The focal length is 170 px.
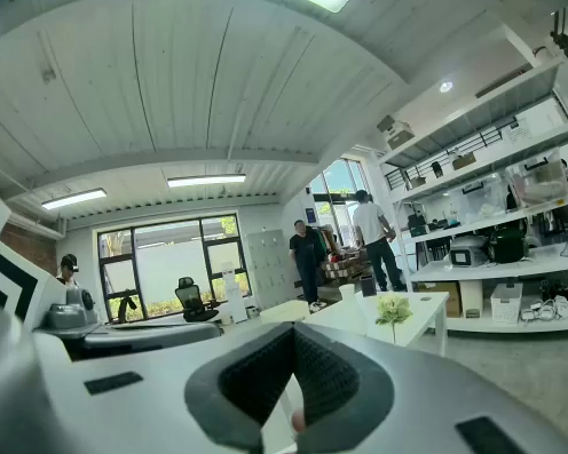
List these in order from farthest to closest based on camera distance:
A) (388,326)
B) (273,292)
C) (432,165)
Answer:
(273,292)
(432,165)
(388,326)

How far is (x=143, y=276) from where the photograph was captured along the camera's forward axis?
3.214 m

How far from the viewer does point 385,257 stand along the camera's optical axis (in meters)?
2.115

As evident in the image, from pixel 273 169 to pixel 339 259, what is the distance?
2398mm

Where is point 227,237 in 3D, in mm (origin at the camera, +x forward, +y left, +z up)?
(4146, 1390, -243)

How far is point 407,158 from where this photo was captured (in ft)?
5.020

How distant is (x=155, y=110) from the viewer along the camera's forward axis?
1.414 m

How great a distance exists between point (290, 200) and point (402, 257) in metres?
3.655

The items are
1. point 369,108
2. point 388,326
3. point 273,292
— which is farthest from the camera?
point 273,292

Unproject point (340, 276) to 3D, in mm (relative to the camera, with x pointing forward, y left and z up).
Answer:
(3400, -1183, -1025)

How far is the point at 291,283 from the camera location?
3.786 meters

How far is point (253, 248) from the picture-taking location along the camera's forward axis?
3642mm

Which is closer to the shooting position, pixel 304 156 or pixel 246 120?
pixel 246 120

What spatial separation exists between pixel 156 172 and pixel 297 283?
3.520 metres

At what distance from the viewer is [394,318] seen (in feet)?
1.761

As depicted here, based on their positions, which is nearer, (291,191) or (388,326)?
(388,326)

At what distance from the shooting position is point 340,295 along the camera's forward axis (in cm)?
284.6

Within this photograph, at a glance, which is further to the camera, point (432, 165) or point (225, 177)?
point (225, 177)

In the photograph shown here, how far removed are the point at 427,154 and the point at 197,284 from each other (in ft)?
15.320

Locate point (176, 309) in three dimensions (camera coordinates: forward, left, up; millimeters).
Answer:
(3322, 2437, -1809)

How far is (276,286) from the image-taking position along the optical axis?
142.96 inches

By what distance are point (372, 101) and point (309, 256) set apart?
2533 millimetres

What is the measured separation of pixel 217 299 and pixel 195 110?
3.675 m
